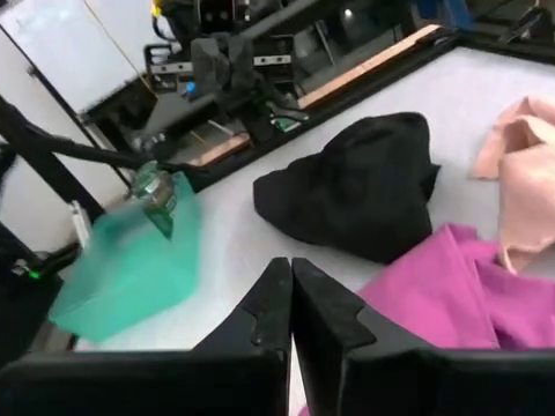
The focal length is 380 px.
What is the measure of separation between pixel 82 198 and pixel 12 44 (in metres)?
2.698

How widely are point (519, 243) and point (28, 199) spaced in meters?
2.863

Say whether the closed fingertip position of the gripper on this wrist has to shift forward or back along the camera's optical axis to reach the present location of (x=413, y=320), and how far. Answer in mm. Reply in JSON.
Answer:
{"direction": "forward", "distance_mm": 152}

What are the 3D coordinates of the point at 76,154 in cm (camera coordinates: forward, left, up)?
(64.6, 35.6, 9.5)

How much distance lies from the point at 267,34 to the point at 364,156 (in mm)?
714

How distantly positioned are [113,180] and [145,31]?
4.538 ft

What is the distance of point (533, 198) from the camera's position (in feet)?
0.953

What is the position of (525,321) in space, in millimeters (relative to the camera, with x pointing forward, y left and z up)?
(251, -162, -74)

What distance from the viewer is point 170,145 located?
106.8cm

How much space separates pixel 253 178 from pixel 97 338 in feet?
1.104

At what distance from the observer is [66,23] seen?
2.606 m

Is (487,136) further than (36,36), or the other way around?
(36,36)

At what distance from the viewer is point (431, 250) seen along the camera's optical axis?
31.1 centimetres

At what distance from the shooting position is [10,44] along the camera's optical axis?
2.574m

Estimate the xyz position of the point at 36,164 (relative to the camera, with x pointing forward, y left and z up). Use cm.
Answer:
(63.1, 42.1, 7.6)

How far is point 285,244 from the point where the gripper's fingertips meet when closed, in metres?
0.352

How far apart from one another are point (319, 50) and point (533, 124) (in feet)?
11.899

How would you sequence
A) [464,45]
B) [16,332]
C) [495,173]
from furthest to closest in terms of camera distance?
[16,332]
[464,45]
[495,173]

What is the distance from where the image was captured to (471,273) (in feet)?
0.898

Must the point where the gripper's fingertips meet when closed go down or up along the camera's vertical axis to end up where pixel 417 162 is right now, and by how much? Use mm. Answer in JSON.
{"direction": "up", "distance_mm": 61}

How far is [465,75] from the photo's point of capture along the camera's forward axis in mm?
566

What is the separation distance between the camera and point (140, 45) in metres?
2.797

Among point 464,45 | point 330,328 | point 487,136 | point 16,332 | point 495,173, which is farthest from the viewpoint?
point 16,332

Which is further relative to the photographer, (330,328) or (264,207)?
(264,207)

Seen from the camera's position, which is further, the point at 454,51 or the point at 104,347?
the point at 454,51

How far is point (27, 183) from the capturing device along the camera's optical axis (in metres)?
2.422

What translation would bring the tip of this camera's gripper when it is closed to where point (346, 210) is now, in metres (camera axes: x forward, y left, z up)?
(0.235, -0.057, 0.016)
